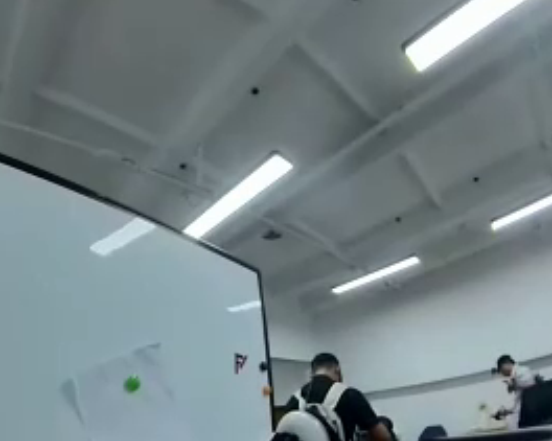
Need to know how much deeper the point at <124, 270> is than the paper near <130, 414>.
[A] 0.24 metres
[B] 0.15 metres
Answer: B
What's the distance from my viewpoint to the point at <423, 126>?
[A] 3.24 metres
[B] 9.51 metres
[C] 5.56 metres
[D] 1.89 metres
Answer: A
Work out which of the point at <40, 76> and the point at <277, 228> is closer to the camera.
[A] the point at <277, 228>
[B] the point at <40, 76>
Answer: B
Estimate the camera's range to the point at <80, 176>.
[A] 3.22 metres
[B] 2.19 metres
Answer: A
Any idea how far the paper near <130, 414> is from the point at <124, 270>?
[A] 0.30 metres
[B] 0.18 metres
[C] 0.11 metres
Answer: A
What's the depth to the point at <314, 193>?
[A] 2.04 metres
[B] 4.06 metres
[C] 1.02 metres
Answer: B
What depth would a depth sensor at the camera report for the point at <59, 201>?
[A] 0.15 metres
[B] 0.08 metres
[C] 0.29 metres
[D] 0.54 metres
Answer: D
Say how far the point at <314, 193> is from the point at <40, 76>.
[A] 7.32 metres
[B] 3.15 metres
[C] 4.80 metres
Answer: B
